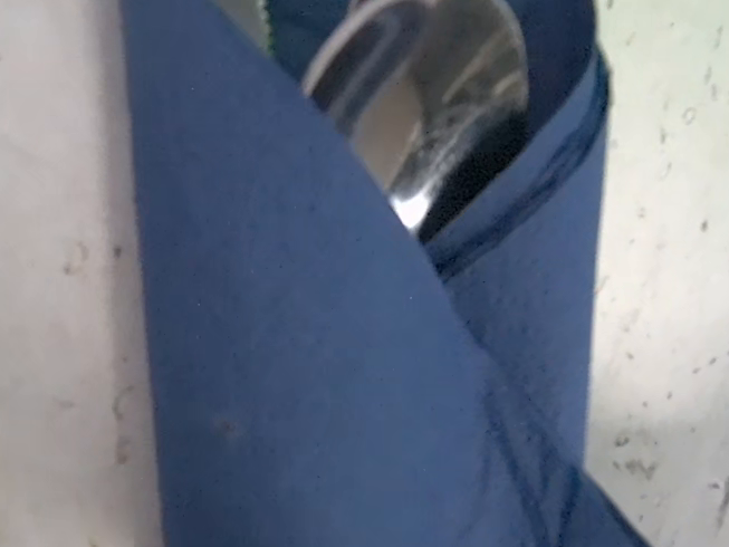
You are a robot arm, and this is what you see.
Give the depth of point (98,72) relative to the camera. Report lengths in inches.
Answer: 3.1 inches.
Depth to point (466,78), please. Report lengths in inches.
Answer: 3.5 inches.
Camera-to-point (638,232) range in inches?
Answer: 5.3 inches.
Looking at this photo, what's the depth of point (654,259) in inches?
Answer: 5.4 inches.
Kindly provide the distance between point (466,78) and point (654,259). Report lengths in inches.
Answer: 2.5 inches.
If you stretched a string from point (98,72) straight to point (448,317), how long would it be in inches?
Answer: 1.8 inches.
